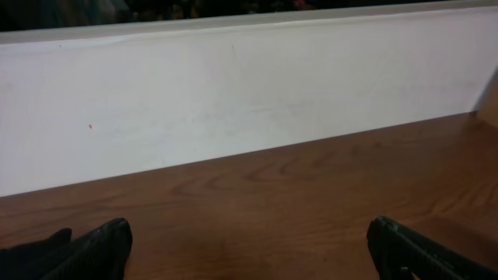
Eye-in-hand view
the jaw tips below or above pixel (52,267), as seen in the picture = above
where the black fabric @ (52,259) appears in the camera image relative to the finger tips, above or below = below
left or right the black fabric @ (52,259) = left
